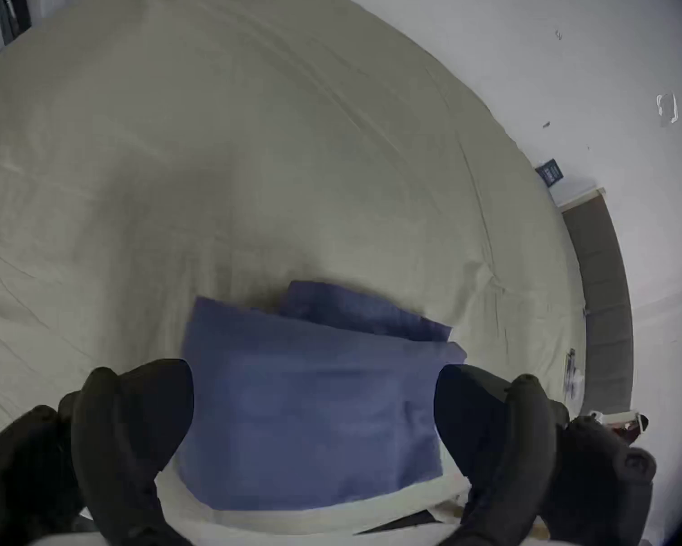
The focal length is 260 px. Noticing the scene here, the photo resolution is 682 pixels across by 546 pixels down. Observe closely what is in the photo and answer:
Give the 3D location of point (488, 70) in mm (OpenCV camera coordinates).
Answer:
(582, -735, 658)

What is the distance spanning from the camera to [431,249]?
0.300m

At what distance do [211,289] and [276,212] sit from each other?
8.2 centimetres

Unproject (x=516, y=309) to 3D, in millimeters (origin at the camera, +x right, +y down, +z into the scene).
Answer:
(339, 76, 422)

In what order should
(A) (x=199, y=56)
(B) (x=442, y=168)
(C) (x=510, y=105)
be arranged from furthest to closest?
(C) (x=510, y=105) > (B) (x=442, y=168) > (A) (x=199, y=56)

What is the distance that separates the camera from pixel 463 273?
32.9 cm

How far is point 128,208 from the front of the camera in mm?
140

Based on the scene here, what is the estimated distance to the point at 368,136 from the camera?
28.4 cm

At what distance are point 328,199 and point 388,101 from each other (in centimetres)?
23.9

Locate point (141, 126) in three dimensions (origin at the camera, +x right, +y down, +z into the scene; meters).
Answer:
(-0.169, -0.123, 0.149)

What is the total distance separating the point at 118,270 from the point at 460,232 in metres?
0.396

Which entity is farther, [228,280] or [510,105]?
[510,105]

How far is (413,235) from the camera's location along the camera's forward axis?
0.286m

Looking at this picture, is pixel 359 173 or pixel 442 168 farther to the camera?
pixel 442 168

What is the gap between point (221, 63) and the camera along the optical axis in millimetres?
197

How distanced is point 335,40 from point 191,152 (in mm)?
359

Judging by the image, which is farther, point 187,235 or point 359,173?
point 359,173

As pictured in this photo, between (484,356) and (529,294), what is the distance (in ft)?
0.873

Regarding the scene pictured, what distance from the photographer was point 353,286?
23.1 centimetres

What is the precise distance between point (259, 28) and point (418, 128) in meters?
0.292

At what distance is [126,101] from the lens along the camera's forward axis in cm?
14.0

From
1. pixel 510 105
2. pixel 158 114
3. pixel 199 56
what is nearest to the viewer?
pixel 158 114

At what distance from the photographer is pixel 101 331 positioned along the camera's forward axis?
11.7 cm
